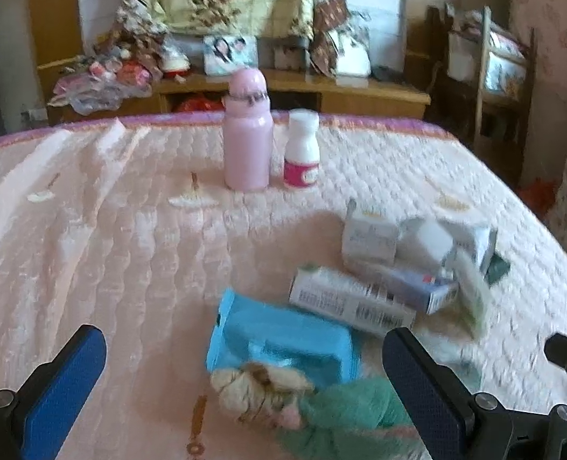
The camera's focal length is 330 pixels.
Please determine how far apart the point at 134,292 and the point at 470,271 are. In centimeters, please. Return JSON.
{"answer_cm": 31}
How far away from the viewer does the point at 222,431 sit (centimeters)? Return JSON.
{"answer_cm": 20}
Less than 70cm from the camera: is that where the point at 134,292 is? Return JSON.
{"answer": true}
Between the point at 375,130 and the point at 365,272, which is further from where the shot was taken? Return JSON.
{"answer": "point at 375,130"}
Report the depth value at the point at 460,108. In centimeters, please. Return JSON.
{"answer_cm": 137}
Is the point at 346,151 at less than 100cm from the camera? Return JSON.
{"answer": true}
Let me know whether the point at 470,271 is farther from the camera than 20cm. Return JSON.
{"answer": true}
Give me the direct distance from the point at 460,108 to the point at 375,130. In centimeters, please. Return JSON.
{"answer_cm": 99}
